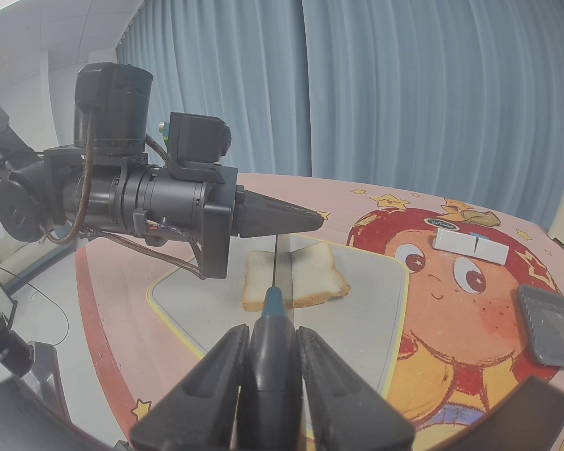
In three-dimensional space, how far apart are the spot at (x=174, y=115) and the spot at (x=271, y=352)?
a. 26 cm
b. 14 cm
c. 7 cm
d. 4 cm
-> b
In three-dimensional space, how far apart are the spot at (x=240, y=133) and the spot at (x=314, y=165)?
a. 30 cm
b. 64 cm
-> b
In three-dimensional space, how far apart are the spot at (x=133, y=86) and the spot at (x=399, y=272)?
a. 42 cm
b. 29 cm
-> b
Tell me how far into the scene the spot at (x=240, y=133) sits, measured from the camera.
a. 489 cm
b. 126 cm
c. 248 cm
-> b
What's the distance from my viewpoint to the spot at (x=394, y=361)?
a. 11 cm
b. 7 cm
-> a
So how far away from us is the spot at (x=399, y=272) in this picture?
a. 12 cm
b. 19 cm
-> b
